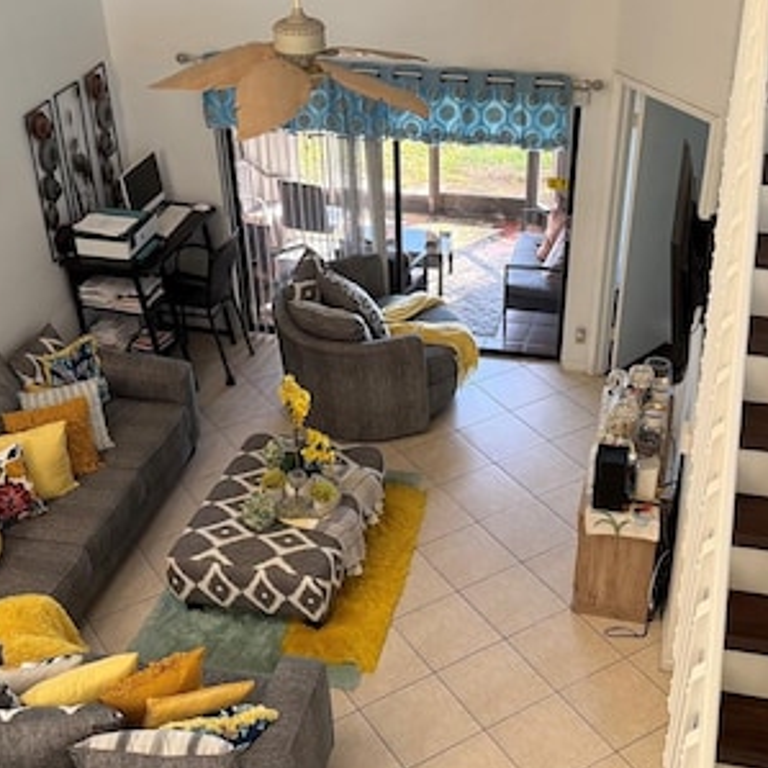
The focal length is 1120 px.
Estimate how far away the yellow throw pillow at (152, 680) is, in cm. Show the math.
Endpoints: (105, 705), (203, 649)
Physical size ≈ 42.8 cm
Size in pixels = √((203 − 105)² + (705 − 649)²) = 113 px
Distance from the camera = focal length × physical size ÷ size in pixels = 1120 × 42.8 ÷ 113 = 424.2 cm
